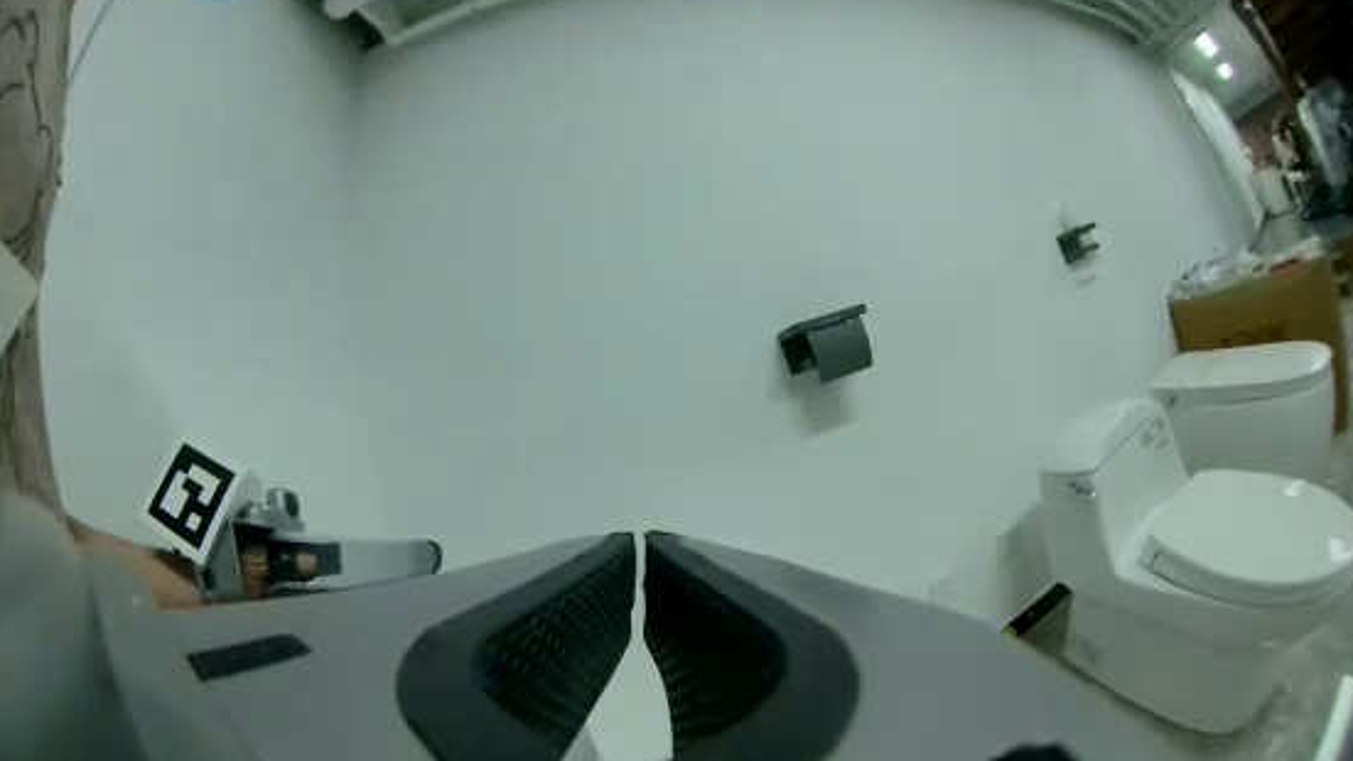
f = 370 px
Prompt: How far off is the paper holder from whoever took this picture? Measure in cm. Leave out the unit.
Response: 69.0

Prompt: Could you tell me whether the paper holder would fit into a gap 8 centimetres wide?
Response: no

